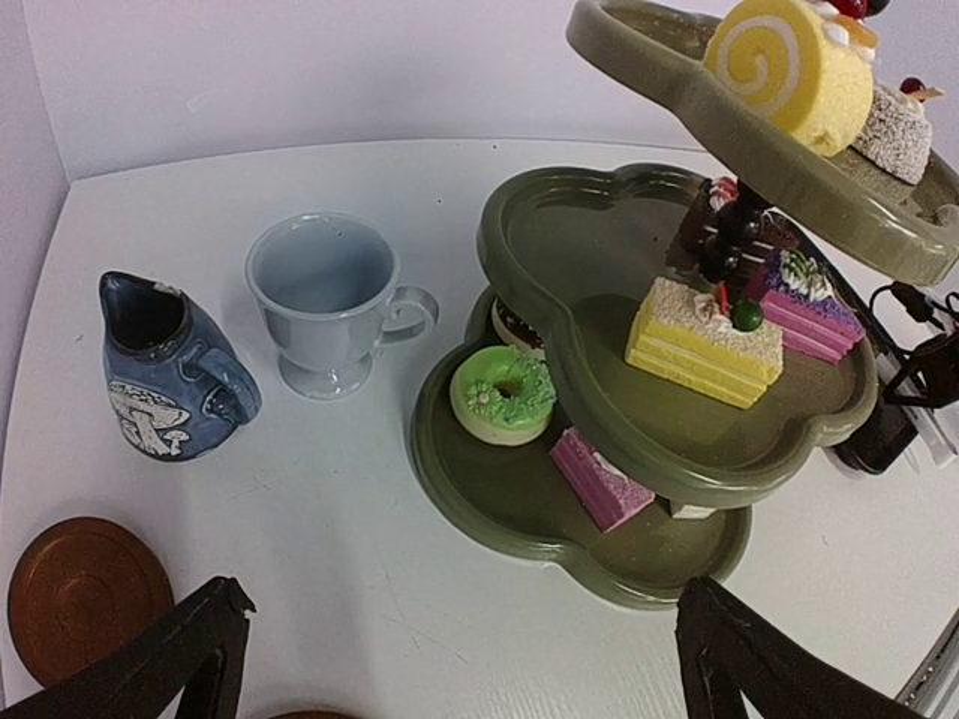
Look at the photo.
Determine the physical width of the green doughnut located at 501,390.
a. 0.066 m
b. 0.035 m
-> a
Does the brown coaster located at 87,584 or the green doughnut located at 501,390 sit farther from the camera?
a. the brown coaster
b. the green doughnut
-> b
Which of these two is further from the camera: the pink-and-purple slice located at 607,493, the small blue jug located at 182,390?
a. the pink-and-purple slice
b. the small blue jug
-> a
